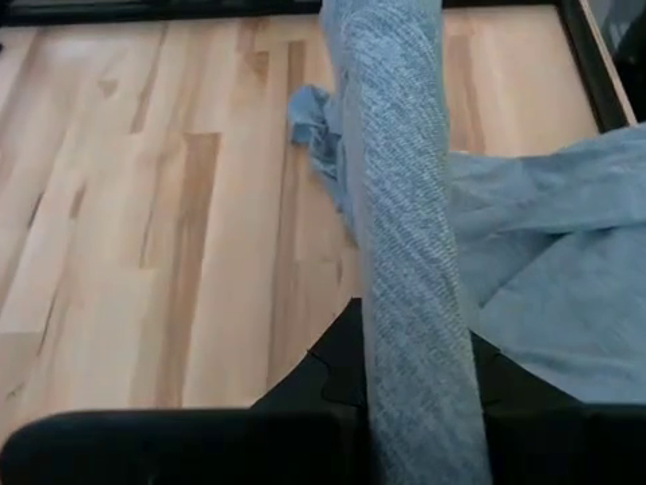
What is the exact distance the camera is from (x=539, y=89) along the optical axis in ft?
1.554

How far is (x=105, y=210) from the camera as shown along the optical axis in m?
0.445

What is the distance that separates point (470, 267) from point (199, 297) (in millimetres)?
239

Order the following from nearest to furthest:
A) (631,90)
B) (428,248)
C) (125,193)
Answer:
(428,248) → (125,193) → (631,90)

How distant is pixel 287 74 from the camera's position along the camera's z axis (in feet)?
1.683

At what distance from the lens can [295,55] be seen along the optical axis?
20.76 inches

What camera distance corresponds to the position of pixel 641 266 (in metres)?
0.302

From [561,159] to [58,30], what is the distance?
62.6 cm

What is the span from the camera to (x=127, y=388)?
1.195ft

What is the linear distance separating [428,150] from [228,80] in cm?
49.4

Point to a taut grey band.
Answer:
(400, 202)

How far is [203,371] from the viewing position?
14.39 inches

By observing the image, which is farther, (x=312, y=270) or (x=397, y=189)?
(x=312, y=270)

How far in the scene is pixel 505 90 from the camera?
47.7cm

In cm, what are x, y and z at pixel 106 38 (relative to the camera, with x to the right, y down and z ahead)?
(-27.4, -26.0, 56.6)

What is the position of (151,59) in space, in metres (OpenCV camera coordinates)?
(-0.209, -0.223, 0.541)

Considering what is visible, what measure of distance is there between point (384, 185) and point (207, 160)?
1.384ft
